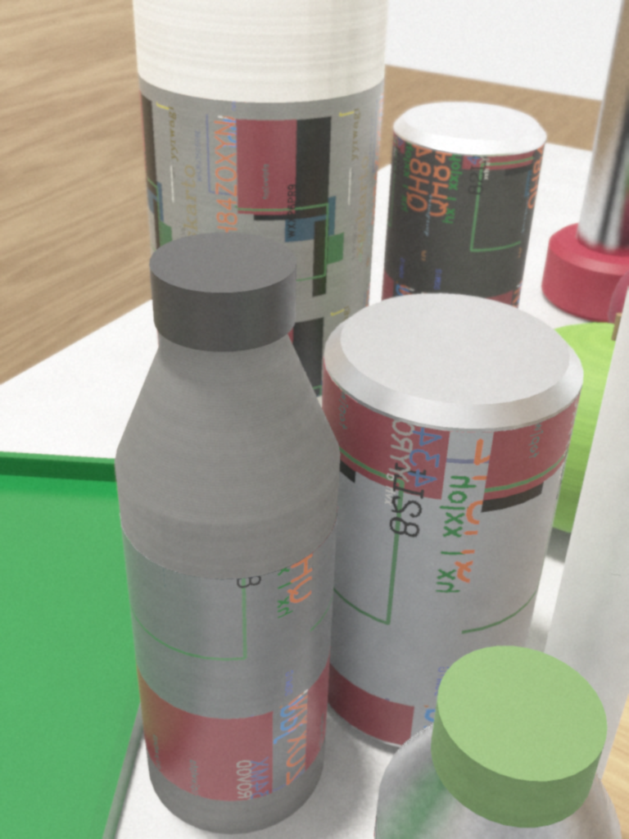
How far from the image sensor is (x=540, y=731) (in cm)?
16.5

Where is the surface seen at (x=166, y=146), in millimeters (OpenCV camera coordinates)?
(-51, -94, 324)

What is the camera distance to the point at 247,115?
306 mm

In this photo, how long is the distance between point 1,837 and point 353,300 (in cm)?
21.6

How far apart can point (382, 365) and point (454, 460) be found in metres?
0.03

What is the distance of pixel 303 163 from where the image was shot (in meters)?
0.32

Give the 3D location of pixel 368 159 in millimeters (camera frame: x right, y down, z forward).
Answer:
(19, -93, 337)

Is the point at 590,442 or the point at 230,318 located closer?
the point at 230,318

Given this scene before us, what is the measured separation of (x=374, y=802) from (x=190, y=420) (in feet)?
0.45

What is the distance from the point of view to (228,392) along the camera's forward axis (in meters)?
0.19

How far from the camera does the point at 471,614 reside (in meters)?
0.25

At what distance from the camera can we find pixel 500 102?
443.4cm

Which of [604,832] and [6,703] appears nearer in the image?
[604,832]

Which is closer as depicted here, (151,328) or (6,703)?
(6,703)

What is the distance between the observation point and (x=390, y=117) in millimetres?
4166

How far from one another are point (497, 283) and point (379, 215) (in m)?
0.24

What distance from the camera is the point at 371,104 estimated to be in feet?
1.07
